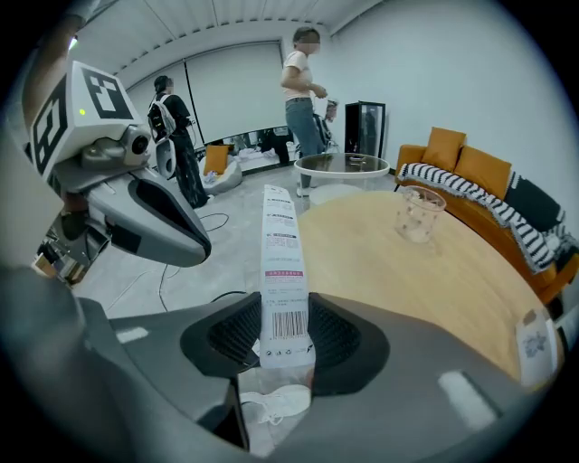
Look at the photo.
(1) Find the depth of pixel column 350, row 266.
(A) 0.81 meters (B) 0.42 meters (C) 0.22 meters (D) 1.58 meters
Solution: C
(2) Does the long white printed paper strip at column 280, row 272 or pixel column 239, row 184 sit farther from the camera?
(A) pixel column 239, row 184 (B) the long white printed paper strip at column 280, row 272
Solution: A
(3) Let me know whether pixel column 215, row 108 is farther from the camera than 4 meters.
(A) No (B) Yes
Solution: A
